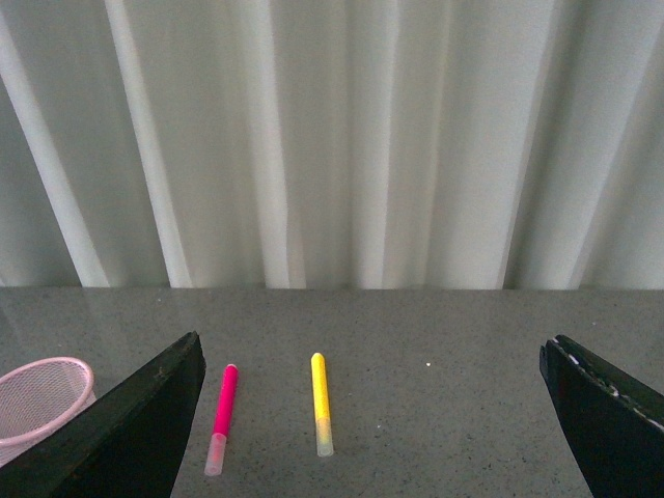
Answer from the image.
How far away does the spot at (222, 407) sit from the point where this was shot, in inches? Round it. 17
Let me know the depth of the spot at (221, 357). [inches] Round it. 20
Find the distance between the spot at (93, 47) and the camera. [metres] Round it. 0.51
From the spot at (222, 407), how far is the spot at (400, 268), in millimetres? 343
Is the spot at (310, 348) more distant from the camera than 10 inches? Yes
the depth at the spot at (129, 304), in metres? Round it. 0.62
